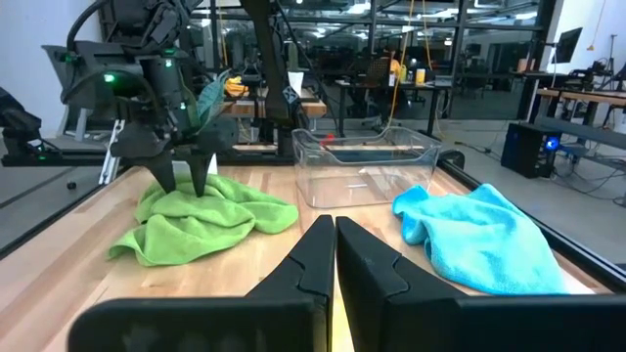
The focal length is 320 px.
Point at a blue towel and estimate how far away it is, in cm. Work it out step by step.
Location: (485, 244)
Opposite edges: (404, 239), (544, 239)
Size in the image = 544 - 404 = 140 px
True size ~ 18.5 cm
Distance from the camera = focal length * true size / size in the image = 320 * 18.5 / 140 = 42.3 cm
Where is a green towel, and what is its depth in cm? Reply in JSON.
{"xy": [192, 226], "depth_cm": 41.7}
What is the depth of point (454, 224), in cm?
43.3
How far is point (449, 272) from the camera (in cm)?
37.1
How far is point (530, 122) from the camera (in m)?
3.48
